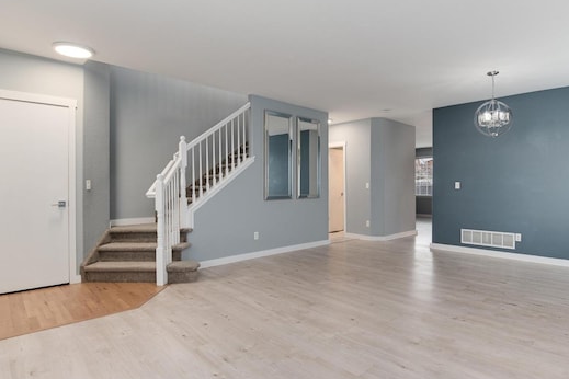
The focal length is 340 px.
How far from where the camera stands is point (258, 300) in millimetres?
3532

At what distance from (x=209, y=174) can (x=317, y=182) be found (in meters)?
2.08

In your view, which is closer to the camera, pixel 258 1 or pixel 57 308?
pixel 258 1

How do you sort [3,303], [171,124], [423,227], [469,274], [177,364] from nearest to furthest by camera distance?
[177,364] → [3,303] → [469,274] → [171,124] → [423,227]

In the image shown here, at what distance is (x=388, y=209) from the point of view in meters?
7.45

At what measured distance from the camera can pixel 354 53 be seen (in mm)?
3676

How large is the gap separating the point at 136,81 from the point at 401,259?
17.3 ft

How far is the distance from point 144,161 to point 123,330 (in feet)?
11.3

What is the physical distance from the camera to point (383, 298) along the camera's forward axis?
11.6 ft

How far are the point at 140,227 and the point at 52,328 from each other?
2.12 m

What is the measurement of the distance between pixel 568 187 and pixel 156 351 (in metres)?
5.87

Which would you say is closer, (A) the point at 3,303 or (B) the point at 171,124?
(A) the point at 3,303

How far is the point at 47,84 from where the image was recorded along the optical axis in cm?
408

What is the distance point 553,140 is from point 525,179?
27.3 inches

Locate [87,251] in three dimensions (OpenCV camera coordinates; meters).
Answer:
(-2.49, 0.78, 4.36)

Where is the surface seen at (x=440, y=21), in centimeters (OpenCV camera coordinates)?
(139, -150, 292)

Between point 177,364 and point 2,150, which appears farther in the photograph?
point 2,150

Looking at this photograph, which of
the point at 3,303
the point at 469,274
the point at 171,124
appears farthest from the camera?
the point at 171,124

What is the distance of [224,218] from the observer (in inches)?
206

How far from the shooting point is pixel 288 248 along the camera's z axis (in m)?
6.14

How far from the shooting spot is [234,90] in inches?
210

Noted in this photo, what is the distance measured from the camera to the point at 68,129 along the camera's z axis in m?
4.20

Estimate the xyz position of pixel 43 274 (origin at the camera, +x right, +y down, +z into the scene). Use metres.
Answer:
(-2.81, 0.99, 4.05)
